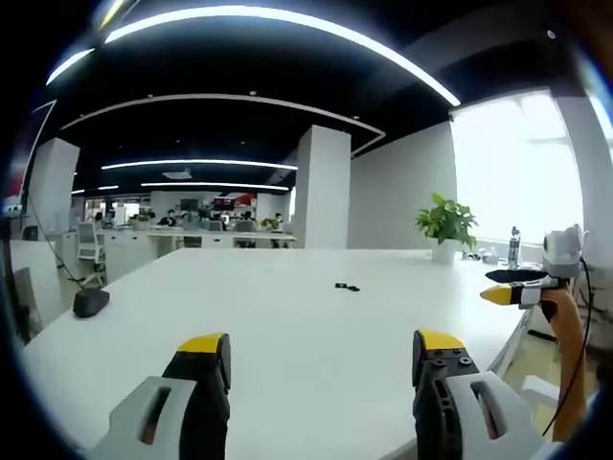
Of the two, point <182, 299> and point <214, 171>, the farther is point <214, 171>.
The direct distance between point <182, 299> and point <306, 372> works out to 0.9 ft.
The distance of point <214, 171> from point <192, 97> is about 10.5 ft.
